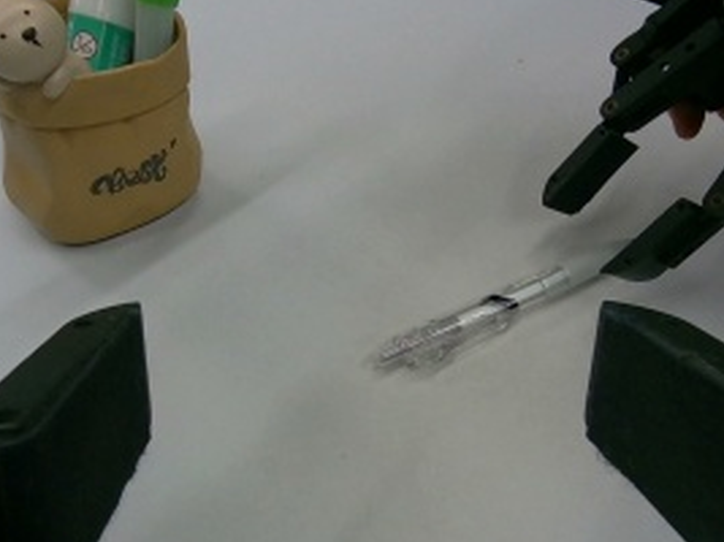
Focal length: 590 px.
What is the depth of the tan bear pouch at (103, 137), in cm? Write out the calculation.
Real size ~ 7.6 cm
Endpoints: (4, 166), (189, 112)
Size in pixels = sqrt((189 - 4)**2 + (166 - 112)**2) = 193 px
Depth = focal length * real size / size in pixels = 590 * 7.6 / 193 = 23.2 cm
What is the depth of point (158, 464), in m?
0.197
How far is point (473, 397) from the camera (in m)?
0.223
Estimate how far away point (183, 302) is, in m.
0.240
